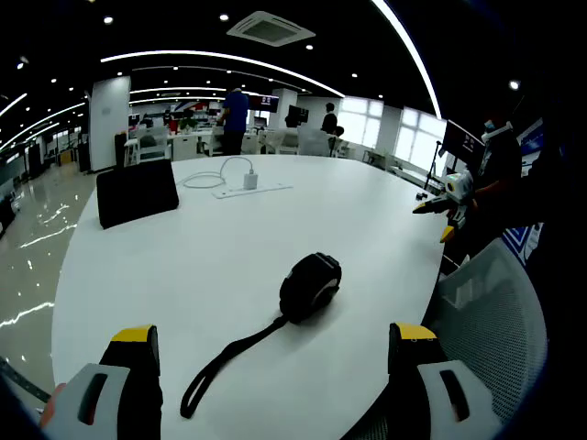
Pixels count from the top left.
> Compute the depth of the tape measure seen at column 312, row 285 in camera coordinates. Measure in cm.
The tape measure seen at column 312, row 285 sits about 21.6 centimeters away.
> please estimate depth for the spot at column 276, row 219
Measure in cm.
I'd say 48.5 centimeters.
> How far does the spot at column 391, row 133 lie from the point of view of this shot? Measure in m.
4.381 meters, roughly.
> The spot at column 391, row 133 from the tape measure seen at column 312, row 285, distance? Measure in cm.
Just about 586.0 centimeters.
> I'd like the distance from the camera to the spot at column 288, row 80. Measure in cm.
It's 440.6 centimeters away.
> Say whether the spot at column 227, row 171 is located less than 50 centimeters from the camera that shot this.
no
